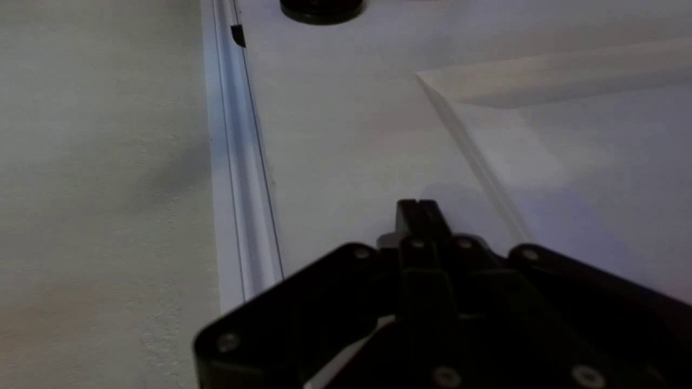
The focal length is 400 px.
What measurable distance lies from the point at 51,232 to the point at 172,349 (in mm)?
210

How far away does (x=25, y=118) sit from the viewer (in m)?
0.54

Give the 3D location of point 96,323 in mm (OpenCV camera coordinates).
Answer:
(-216, 110, 341)

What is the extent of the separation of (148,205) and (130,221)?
2.4cm

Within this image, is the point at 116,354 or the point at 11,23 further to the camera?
the point at 11,23

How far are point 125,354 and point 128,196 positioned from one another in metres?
0.18

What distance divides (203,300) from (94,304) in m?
0.10

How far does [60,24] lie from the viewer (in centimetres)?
69.9

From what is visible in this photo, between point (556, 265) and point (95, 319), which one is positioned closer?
point (556, 265)

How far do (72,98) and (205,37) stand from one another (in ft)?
0.67

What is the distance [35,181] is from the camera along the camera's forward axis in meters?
0.46

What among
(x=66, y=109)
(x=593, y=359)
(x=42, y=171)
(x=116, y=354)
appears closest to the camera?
(x=593, y=359)

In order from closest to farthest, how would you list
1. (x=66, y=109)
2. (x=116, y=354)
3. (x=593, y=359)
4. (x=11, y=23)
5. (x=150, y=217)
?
(x=593, y=359) → (x=116, y=354) → (x=150, y=217) → (x=66, y=109) → (x=11, y=23)

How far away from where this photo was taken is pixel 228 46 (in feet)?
1.82

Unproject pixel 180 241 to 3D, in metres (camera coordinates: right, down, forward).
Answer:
(-0.162, 0.044, 0.382)

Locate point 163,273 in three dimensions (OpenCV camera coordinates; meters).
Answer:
(-0.169, 0.071, 0.363)

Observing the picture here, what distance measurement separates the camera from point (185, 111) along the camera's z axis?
0.50 meters

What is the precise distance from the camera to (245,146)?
429mm

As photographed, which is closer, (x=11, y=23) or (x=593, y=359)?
(x=593, y=359)

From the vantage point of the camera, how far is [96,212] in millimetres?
420

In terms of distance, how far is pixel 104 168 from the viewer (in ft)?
1.51

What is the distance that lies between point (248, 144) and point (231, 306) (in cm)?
18.0

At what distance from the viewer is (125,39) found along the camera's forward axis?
0.63 m
